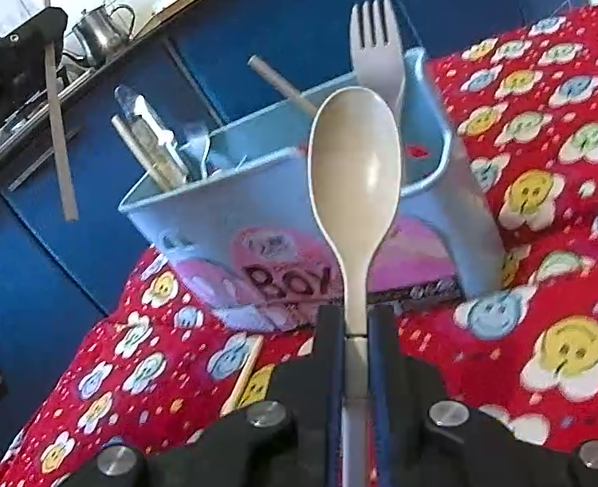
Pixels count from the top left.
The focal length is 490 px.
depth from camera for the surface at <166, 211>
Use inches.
Roughly 10.2 in from the viewpoint.
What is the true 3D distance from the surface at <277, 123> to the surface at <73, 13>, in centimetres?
They're about 114.8 cm apart.
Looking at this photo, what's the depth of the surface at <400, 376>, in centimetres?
I'd say 9.3 cm.
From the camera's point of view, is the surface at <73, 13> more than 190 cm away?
no
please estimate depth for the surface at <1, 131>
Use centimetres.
Around 90.3 cm.
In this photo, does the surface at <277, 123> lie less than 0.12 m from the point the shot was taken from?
no
